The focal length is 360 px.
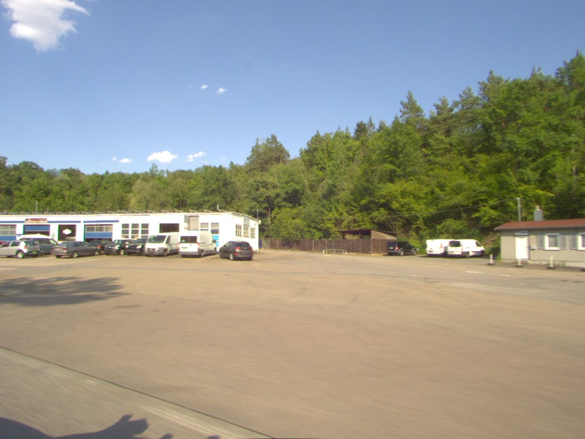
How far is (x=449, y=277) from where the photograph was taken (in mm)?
21460

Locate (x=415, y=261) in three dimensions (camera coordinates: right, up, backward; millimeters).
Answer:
(12130, -4035, -35950)

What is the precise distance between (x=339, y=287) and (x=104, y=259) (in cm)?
2319

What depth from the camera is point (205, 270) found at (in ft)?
70.9

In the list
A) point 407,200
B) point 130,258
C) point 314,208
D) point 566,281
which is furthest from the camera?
point 314,208

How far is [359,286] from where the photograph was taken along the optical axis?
1534cm

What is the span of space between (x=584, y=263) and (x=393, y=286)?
76.0 feet

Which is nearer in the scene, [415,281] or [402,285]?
[402,285]

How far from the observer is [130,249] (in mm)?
34045

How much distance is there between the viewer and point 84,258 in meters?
29.9

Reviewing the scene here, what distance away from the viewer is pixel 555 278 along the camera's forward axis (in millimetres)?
22284

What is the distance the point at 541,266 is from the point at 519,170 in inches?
505

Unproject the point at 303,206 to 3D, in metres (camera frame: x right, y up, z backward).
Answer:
(2.14, 2.41, -70.32)

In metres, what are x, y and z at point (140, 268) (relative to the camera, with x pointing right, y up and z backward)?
(-9.30, -2.89, -21.53)

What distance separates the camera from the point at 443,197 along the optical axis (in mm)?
46333

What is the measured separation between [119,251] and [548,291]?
34032mm

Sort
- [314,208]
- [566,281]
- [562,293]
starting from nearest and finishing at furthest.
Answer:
[562,293] → [566,281] → [314,208]

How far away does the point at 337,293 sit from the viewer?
1296 cm

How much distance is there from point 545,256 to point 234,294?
30.2m

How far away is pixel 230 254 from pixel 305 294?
18929 millimetres

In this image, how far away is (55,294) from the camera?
10921mm

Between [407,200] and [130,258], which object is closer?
[130,258]

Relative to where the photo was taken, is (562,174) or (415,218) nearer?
(562,174)
